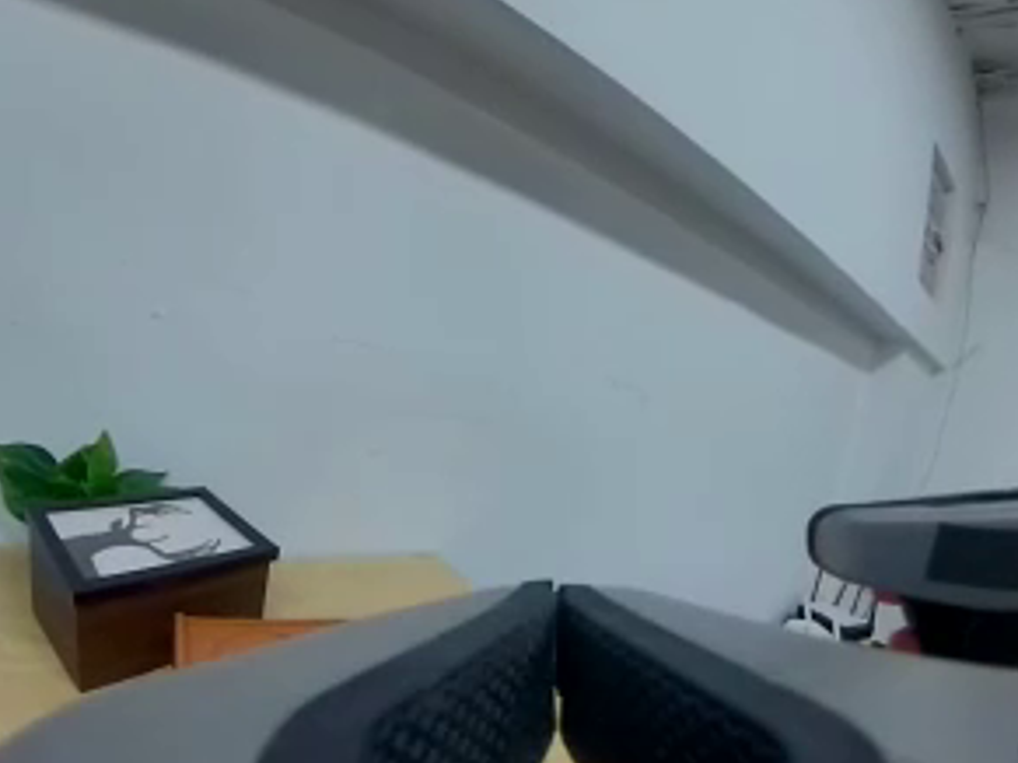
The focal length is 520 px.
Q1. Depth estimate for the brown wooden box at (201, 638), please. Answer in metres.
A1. 0.356

